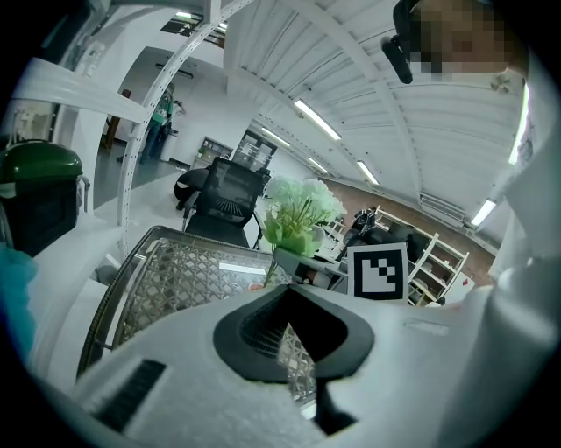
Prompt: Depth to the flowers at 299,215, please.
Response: The flowers at 299,215 sits about 8.1 inches away.

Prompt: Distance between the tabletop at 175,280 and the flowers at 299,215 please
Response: The distance is about 14.5 inches.

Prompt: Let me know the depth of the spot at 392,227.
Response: Approximately 126.1 inches.

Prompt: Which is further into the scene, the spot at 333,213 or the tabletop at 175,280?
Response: Looks like the tabletop at 175,280.

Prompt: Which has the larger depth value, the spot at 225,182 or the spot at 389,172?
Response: The spot at 389,172 is the farther one.

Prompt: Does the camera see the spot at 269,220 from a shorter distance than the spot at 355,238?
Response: Yes.

